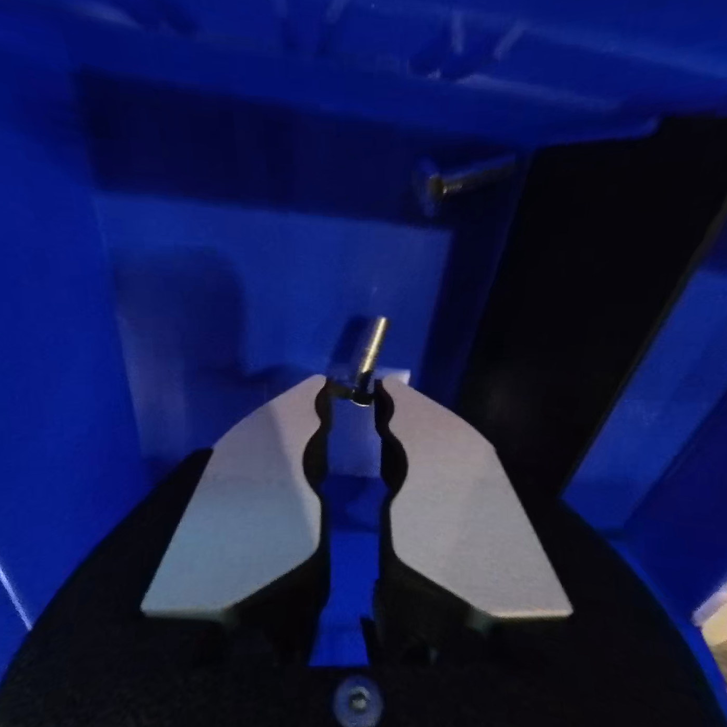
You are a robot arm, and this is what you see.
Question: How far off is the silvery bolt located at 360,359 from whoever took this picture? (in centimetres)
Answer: 14.1 centimetres.

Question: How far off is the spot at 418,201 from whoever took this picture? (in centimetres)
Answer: 13.9 centimetres.

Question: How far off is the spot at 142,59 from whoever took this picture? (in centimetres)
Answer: 10.2 centimetres.

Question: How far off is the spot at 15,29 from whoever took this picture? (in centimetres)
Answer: 9.1 centimetres.

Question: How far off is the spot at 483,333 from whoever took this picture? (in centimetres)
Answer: 15.6 centimetres.

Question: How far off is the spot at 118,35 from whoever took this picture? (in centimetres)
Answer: 8.7 centimetres.

